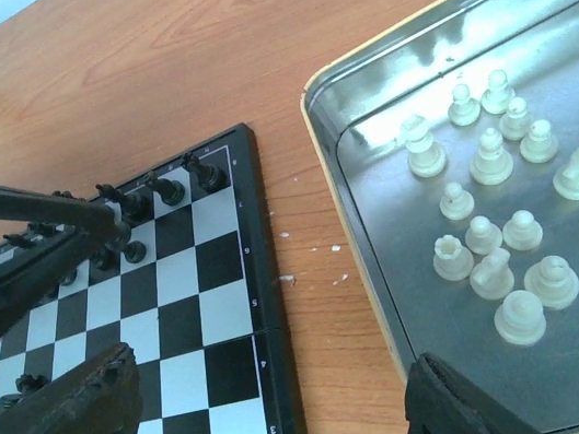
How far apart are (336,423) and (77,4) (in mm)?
547

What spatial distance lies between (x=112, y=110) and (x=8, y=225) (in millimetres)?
154

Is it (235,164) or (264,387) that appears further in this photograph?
(235,164)

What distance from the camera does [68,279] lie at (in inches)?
12.02

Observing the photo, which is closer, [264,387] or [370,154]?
[264,387]

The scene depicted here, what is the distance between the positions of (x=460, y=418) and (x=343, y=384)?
15.5 cm

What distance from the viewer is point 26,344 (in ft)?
1.00

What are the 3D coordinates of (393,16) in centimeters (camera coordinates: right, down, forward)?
(6.9, -13.3, 28.6)

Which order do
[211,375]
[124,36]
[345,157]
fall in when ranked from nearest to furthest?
[211,375]
[345,157]
[124,36]

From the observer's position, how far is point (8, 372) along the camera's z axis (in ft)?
1.00

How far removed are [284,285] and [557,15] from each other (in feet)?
0.66

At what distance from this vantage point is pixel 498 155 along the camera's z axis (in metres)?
0.20

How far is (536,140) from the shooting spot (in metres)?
0.20

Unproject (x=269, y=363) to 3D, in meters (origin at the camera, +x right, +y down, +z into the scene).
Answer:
(-0.010, 0.076, 0.220)

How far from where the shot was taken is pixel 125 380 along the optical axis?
8.5cm

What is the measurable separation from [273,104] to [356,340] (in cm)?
17.3

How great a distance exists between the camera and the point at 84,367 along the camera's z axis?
74 mm

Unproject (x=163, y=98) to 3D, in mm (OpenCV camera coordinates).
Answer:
(-109, -102, 365)

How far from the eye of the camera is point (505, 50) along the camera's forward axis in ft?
0.75

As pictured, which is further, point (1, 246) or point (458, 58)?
point (1, 246)

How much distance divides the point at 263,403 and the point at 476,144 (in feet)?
0.55

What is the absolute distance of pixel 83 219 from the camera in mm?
194

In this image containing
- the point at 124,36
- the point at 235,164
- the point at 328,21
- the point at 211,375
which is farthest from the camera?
the point at 124,36
